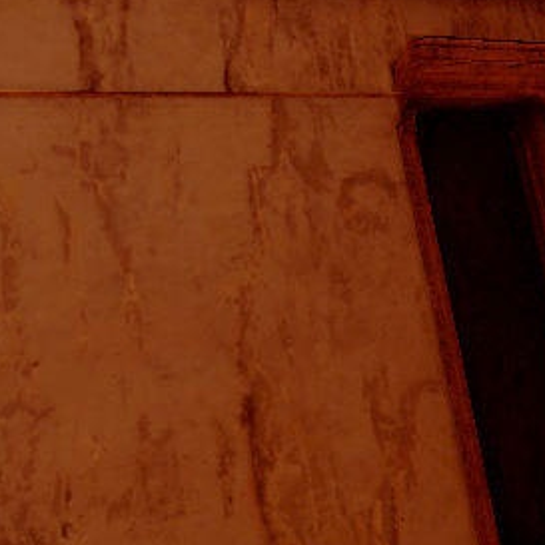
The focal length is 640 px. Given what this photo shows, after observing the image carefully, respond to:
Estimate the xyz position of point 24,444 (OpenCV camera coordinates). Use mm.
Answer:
(-909, 601, 2613)

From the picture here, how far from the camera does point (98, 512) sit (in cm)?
270

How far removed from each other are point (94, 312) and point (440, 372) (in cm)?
175

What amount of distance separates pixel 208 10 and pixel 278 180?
3.05ft

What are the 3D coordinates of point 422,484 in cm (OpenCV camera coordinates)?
(73, 97, 329)

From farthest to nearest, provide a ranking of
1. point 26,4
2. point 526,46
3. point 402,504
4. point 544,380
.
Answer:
point 544,380 → point 526,46 → point 402,504 → point 26,4

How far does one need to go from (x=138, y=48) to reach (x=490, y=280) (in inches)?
159

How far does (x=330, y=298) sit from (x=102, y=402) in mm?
1120

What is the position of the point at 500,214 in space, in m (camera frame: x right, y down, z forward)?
(2.02, -0.54, 5.53)

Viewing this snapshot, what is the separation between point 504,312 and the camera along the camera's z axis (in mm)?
5700

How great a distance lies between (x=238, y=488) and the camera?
293 cm

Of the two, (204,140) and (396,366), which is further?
(396,366)

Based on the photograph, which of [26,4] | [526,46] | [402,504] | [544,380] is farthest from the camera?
[544,380]

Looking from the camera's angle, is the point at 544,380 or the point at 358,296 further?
the point at 544,380

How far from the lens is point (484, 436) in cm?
622

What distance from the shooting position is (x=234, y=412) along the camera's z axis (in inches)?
116

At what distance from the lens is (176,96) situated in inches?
116

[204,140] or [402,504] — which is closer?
[204,140]

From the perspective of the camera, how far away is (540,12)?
4043 mm

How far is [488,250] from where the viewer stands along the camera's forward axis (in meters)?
5.74

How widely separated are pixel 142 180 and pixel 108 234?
0.92 feet

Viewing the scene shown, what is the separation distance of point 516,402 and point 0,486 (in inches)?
176

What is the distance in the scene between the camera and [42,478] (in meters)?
2.63
